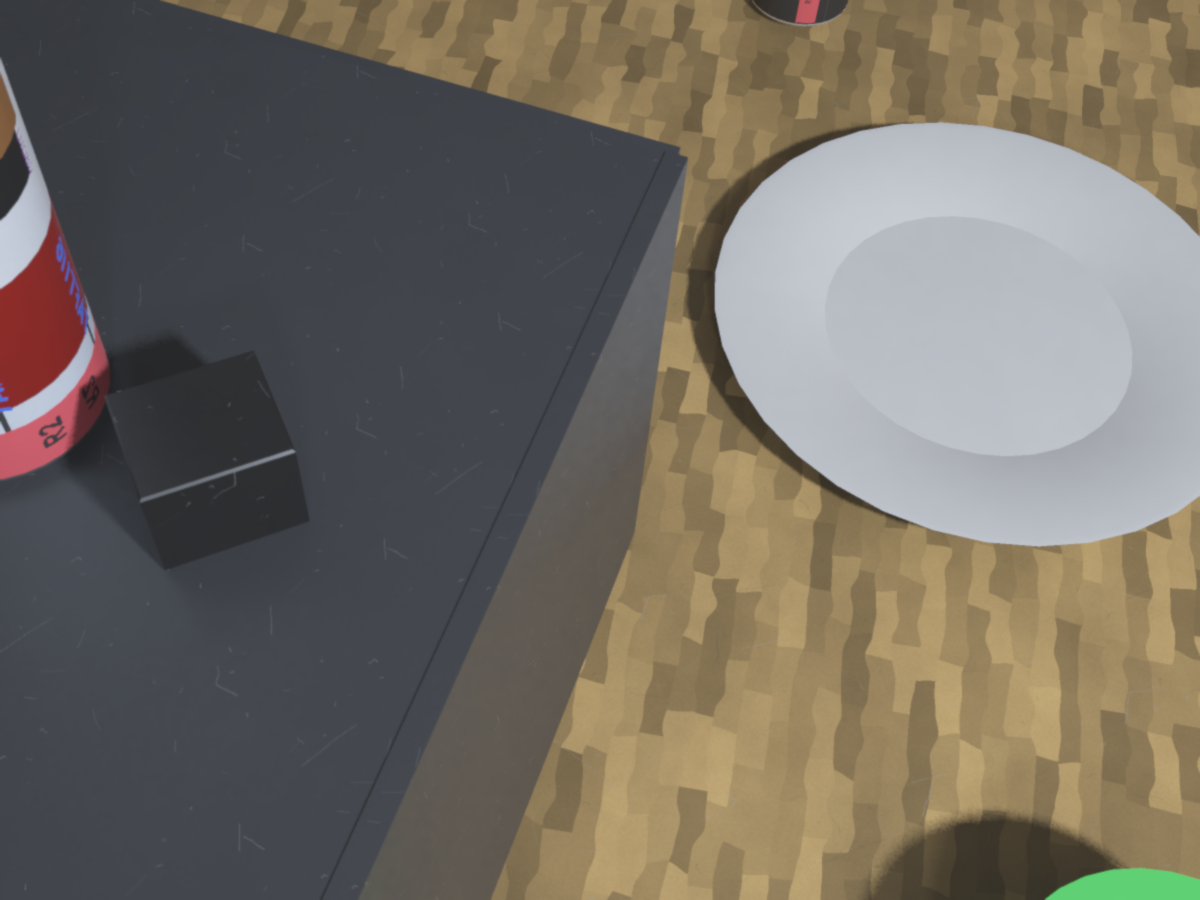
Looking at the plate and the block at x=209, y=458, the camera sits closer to the block.
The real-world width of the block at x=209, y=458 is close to 3.4 centimeters.
